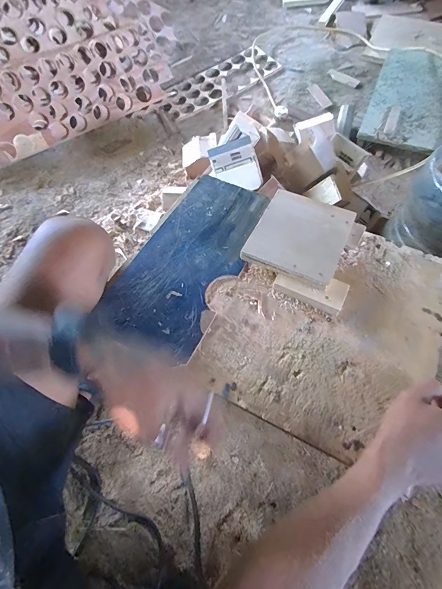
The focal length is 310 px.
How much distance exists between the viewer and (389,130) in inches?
35.30

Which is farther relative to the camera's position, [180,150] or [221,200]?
[180,150]

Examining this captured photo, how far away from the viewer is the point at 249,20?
4.637 feet

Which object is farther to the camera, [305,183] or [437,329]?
[305,183]

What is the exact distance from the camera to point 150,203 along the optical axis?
0.92 metres

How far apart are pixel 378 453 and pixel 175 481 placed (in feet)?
1.33

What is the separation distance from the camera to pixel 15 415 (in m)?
0.41

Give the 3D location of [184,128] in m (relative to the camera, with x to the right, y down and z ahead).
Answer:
(-0.130, -0.586, 1.112)

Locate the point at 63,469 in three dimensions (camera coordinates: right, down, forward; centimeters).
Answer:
(-22.5, 25.1, 44.9)

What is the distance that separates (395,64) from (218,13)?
92.8 cm

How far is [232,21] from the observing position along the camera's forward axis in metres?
1.42

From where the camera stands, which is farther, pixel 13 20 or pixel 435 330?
pixel 13 20

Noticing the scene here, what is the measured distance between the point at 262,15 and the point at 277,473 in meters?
1.79

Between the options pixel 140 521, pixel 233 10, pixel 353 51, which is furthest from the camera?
pixel 233 10

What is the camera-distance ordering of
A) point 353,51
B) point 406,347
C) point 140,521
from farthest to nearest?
point 353,51
point 140,521
point 406,347

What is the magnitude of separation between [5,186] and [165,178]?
0.50 metres

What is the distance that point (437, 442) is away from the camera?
12.03 inches

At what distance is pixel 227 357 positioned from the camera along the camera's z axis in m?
0.41

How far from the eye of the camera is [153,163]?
104.6 cm

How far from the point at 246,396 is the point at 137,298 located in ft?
0.67

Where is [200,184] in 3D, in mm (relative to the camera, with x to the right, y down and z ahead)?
(-37, -201, 570)

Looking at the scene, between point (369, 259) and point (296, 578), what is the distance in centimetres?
40.4

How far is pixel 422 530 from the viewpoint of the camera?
519 mm
